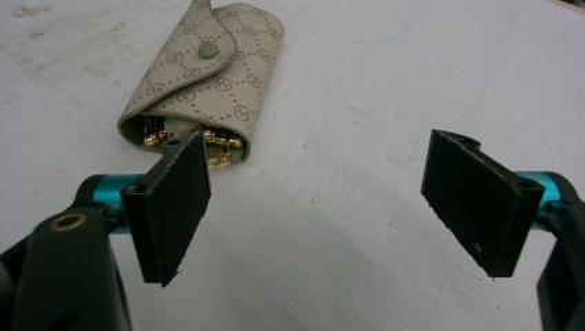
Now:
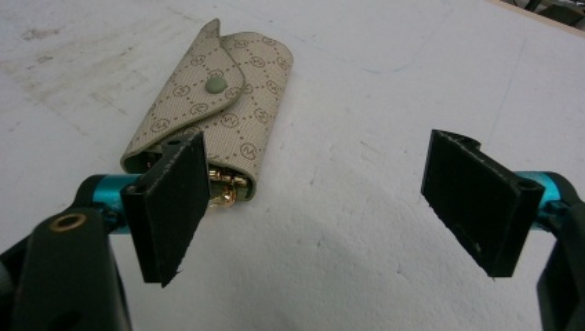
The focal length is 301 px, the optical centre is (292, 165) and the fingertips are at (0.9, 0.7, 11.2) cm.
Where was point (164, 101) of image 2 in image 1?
[158, 67]
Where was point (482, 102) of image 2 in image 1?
[470, 70]
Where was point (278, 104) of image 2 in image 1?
[269, 71]
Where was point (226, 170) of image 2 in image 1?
[221, 131]
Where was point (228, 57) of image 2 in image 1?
[220, 25]
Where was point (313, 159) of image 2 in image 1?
[306, 124]
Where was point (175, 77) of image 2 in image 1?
[168, 46]
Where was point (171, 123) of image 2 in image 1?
[166, 86]
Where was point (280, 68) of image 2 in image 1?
[272, 37]
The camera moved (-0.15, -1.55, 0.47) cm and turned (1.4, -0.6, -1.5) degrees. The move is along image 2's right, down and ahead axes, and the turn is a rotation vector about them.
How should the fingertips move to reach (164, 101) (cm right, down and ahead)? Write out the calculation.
In image 1: (158, 67)
Lens distortion: small
Without the rotation = (158, 67) rotated by (-1.4, 0.6, 1.5) degrees = (165, 72)
Shift in y = 72 - 101 = -29 px
Pixels from centre = 72 - 165 = -93 px
Depth = (focal length * move down - pixels from centre * move ahead) / shift = (301 * (-1.55) - (-93) * 0.47) / (-29) = (-466.55 - (-43.71)) / (-29) = -422.84 / (-29) = 14.6 cm
Right of the camera = (x - centre x) * depth / focal length = (164 - 292) * 14.6 / 301 = -6.2 cm
Down from the camera = (y - centre y) * depth / focal length = (101 - 165) * 14.6 / 301 = -3.1 cm
Offset = (right, down, depth) - fingertips = (-6.2, -3.1, 14.6) - (0.9, 0.7, 11.2) = (-7.1, -3.8, 3.4) cm
Between the fingers? no
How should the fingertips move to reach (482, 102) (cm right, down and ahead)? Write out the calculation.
In image 1: (470, 70)
Lens distortion: small
Without the rotation = (470, 70) rotated by (-1.4, 0.6, 1.5) degrees = (475, 82)
Shift in y = 82 - 102 = -20 px
Pixels from centre = 82 - 165 = -83 px
Depth = (focal length * move down - pixels from centre * move ahead) / shift = (301 * (-1.55) - (-83) * 0.47) / (-20) = (-466.55 - (-39.01)) / (-20) = -427.54 / (-20) = 21.4 cm
Right of the camera: about 13.7 cm
Down from the camera: about -4.5 cm
Offset = (right, down, depth) - fingertips = (13.7, -4.5, 21.4) - (0.9, 0.7, 11.2) = (12.8, -5.2, 10.2) cm
Between the fingers? no
